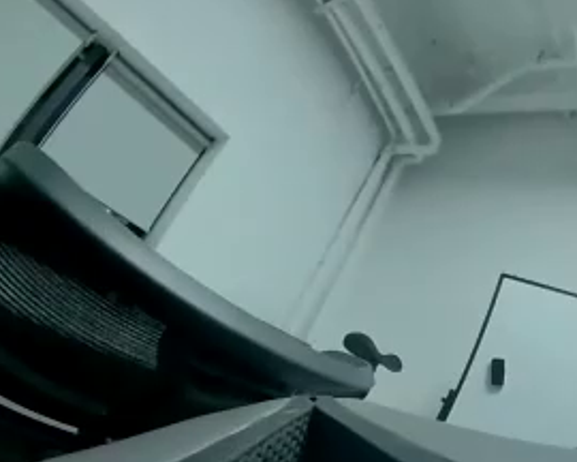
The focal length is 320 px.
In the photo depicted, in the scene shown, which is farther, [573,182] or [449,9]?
[449,9]

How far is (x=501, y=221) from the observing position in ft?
6.158

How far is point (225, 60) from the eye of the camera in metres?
1.575

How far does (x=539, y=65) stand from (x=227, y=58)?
204.7 cm

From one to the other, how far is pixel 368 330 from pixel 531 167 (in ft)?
5.334

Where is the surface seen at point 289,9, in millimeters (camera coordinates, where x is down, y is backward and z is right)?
(-1355, -1764, -5)

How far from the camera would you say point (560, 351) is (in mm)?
935

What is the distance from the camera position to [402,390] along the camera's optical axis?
1.681 metres

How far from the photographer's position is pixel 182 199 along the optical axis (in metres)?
1.608

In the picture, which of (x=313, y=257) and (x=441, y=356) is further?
(x=313, y=257)

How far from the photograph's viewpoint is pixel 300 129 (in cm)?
194.1

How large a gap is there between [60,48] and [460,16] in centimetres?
248.3

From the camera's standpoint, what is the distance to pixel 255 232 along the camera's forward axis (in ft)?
6.028

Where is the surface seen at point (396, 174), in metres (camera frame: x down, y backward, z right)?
(-0.462, -2.508, 0.869)

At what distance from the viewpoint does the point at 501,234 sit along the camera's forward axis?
1835 mm

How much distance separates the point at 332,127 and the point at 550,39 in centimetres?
170.7

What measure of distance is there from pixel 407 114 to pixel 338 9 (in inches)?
35.66

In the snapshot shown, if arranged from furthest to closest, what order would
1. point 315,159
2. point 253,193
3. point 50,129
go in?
point 315,159 → point 253,193 → point 50,129

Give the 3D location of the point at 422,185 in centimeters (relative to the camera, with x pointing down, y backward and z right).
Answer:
(-36.5, -239.9, 104.3)

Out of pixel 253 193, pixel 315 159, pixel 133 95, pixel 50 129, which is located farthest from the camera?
pixel 315 159

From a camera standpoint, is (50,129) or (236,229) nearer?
(50,129)

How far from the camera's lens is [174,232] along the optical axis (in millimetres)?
1541

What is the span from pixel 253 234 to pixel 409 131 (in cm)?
135.7
